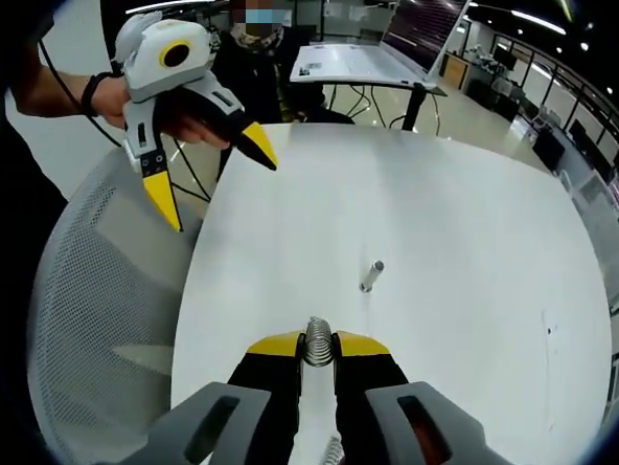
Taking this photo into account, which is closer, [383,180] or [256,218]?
[256,218]

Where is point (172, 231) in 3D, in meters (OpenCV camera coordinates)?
(-0.189, -0.002, 0.263)

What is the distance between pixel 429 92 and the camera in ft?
0.97

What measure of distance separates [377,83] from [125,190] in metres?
0.41

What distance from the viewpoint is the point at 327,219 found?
30.4 centimetres

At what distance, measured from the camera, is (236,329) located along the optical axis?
0.22 metres

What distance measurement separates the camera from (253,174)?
0.36 m

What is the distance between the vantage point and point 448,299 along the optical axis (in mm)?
235

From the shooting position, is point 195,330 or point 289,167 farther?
point 289,167

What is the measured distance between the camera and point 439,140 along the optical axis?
0.44 meters

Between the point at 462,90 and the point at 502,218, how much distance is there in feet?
15.89

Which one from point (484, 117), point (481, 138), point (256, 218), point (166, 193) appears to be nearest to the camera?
point (166, 193)

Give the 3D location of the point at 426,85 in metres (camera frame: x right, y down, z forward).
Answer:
(0.202, -0.260, 0.286)

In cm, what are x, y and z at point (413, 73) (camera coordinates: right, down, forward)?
(19.6, -30.5, 30.9)

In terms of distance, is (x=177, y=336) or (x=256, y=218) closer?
(x=177, y=336)

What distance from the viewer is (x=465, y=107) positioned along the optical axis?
2.60 metres

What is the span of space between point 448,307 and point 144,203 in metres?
0.41

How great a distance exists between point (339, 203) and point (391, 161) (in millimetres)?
154

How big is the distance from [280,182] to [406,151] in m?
0.27

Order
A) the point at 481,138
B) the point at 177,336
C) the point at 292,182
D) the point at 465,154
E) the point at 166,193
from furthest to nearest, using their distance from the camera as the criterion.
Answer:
the point at 481,138, the point at 465,154, the point at 292,182, the point at 177,336, the point at 166,193

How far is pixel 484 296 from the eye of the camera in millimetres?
232

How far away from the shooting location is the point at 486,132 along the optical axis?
7.047 ft

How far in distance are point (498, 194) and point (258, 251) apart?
0.49m
